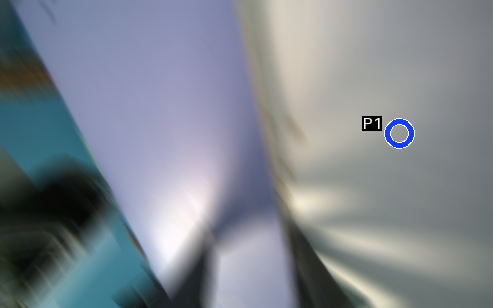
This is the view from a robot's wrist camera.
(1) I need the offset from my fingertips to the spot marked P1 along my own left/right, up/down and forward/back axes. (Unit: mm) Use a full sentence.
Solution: Expressed in the hand's own frame, the displacement to the spot marked P1 is 44 mm right, 69 mm up and 16 mm back.
